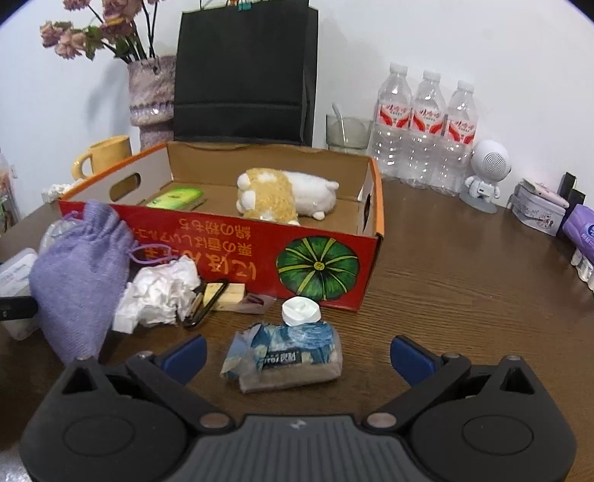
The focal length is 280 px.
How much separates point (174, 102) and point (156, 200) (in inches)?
10.10

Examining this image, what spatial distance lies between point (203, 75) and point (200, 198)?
25.3 centimetres

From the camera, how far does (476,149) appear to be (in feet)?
1.403

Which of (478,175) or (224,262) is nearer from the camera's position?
(224,262)

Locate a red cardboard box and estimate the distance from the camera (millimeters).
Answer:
[230, 243], 206 millimeters

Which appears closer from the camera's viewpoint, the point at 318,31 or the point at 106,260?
the point at 106,260

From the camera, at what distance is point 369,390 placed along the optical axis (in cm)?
16.0

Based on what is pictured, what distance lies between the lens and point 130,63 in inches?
16.75

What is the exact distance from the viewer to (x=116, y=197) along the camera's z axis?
32.5cm

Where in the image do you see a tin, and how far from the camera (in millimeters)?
(539, 212), 403 millimeters

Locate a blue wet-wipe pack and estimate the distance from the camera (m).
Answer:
(287, 353), 0.158 m

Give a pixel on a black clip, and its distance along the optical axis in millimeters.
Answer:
(219, 296), 209 millimeters

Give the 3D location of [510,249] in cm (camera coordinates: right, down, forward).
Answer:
(31.5, 0.4, 33.6)

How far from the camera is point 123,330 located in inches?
6.69

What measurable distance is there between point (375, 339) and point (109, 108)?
88.0 centimetres

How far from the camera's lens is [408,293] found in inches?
9.62

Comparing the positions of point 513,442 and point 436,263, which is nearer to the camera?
point 513,442

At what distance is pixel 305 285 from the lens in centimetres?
21.3

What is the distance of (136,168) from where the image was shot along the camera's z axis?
0.356 m

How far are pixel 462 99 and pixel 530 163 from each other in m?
0.216

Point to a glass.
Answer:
(347,132)

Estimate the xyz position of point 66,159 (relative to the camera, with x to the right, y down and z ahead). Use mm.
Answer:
(-846, -329, 765)

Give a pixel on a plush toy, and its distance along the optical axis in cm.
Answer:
(276, 193), 30.9 cm
